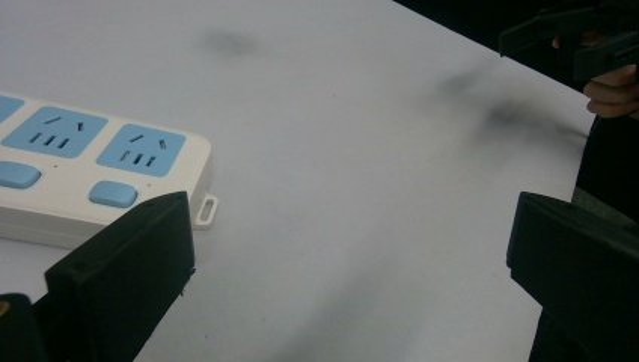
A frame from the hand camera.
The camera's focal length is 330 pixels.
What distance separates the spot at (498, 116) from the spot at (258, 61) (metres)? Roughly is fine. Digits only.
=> 0.27
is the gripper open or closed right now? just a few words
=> it's wide open
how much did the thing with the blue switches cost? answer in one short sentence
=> i can't tell its price from a photo.
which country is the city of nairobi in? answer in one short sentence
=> nairobi is in kenya.
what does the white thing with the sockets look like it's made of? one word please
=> plastic
